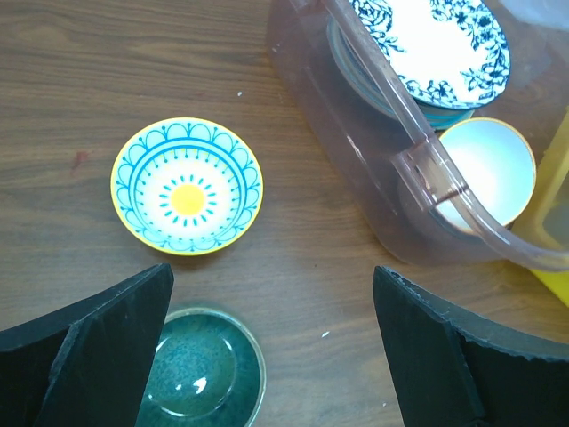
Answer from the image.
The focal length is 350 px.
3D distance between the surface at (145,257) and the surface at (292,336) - 6.1 in
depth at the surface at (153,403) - 10.5 in
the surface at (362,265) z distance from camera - 14.6 in
